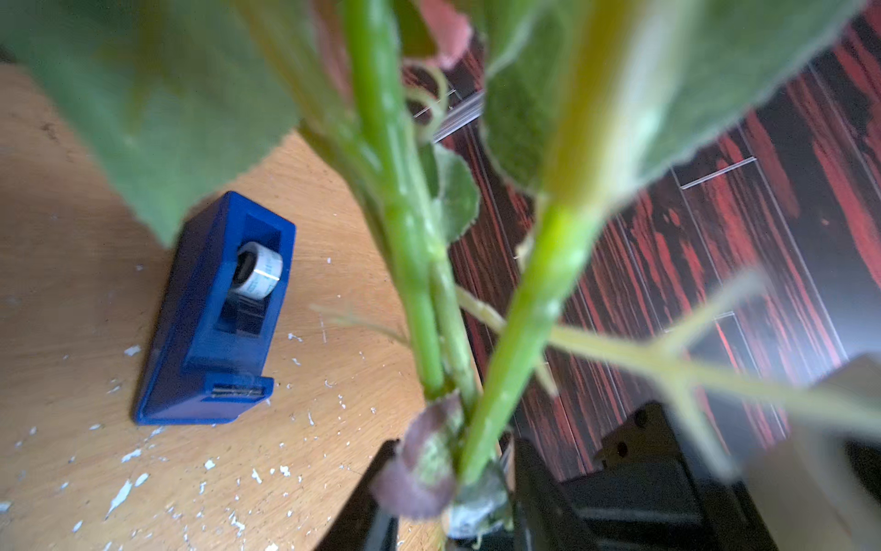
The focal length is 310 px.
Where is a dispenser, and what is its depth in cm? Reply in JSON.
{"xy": [191, 333], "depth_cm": 19.9}
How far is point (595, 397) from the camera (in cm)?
61.5
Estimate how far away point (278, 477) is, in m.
0.27
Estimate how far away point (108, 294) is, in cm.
20.9
